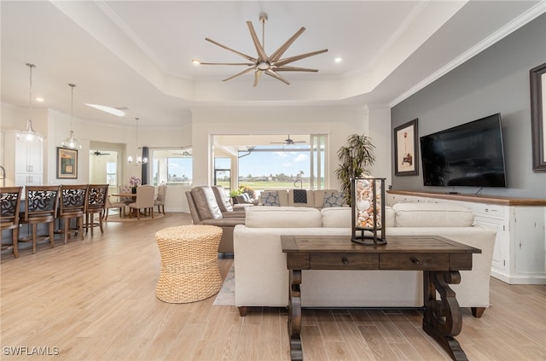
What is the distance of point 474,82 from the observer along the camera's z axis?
3377mm

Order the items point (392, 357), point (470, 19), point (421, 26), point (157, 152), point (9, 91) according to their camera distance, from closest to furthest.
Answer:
point (392, 357) → point (470, 19) → point (421, 26) → point (9, 91) → point (157, 152)

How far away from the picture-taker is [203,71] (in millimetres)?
4996

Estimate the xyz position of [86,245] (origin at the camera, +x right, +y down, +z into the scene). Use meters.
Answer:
(-3.13, 1.09, 4.10)

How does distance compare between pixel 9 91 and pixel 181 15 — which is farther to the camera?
pixel 9 91

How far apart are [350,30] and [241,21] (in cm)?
160

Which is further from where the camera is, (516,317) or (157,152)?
(157,152)

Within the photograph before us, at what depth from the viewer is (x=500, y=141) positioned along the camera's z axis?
286 centimetres

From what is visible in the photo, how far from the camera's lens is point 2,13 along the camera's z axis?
8.52 ft

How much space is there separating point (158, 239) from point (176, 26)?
3.06 meters

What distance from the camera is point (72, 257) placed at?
3.46 meters

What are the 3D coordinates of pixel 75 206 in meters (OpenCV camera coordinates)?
(-3.55, 0.46, 4.38)

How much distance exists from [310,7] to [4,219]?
497 cm

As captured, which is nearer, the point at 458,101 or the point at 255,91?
the point at 458,101

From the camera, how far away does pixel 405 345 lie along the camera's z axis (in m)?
1.62

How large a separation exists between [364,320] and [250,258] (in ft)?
3.33

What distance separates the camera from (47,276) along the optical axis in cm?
276

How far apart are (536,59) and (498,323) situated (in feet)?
8.84

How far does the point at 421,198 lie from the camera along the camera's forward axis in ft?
13.2

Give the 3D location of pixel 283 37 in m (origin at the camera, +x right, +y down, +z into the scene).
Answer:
(0.17, -2.23, 3.81)

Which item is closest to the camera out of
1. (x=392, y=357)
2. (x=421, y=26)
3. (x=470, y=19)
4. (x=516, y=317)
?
(x=392, y=357)

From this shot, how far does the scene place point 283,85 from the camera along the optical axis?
17.7ft

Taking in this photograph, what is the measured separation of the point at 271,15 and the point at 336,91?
255cm
